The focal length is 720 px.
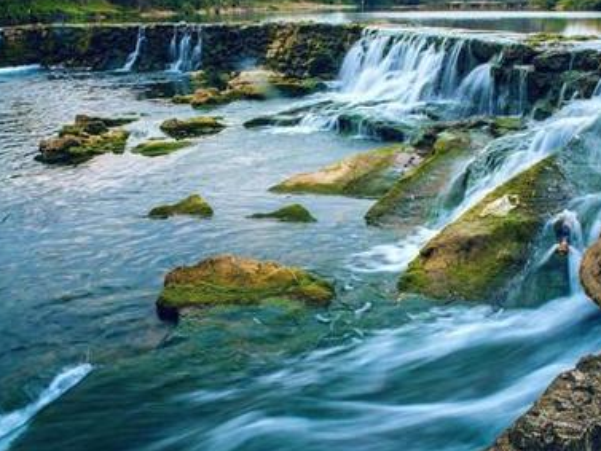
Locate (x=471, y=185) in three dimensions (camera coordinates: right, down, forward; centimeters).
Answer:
(319, -74, 1344)

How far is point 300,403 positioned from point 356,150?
43.8 ft

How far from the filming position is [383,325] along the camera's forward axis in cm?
884

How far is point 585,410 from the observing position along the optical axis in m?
4.13

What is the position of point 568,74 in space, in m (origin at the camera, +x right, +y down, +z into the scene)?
(7.37, -4.16, 19.79)

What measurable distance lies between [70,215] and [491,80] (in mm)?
14055

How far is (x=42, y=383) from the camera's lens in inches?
316

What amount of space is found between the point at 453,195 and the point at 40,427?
28.3 ft

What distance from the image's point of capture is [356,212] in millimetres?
13655

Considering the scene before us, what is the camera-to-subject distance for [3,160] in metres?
20.2

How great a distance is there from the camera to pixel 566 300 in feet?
28.4

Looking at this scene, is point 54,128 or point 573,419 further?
point 54,128

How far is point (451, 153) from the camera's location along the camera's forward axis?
1517 centimetres

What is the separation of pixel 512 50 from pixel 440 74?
3935 mm

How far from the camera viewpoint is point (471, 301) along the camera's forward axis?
9.12 m

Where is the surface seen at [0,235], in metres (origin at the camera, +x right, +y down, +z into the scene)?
(-5.59, 0.18, 13.53)

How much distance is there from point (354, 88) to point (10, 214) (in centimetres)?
1878

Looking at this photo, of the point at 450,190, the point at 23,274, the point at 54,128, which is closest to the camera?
the point at 23,274

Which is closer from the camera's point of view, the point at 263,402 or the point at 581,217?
the point at 263,402

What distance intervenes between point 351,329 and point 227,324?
153 centimetres

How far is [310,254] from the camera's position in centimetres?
1159

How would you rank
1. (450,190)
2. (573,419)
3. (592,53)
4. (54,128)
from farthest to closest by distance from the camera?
(54,128) > (592,53) > (450,190) > (573,419)

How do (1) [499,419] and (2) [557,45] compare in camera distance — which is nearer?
(1) [499,419]
